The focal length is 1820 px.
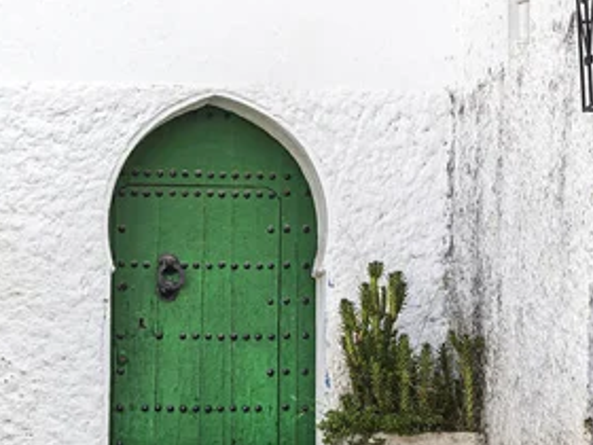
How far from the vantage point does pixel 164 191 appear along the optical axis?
1058 centimetres

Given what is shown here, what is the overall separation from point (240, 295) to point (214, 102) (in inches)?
44.4

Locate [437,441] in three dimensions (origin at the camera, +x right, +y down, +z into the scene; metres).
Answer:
(0.77, 1.20, 10.04)

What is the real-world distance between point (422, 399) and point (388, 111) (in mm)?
1700

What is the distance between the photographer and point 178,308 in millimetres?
10558

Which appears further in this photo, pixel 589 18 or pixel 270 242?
pixel 270 242

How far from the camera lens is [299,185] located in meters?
10.7

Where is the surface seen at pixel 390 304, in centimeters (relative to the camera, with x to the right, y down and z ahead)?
(53, 46, 1028)

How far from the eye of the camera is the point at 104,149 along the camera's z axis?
10.3 meters

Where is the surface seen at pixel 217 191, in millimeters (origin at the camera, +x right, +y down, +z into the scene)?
(-461, -179, 10607)

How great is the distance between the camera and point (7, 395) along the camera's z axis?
10134 mm

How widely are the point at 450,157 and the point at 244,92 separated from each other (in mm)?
1265

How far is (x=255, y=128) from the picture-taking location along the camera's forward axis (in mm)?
10713

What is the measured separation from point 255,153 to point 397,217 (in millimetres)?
905

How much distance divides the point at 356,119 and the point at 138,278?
156cm

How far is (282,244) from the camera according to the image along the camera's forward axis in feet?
35.0

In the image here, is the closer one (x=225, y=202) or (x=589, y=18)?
(x=589, y=18)

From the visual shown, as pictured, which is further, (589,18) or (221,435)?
(221,435)

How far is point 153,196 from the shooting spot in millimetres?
10573

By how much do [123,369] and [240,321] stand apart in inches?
28.9

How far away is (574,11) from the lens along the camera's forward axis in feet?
28.9
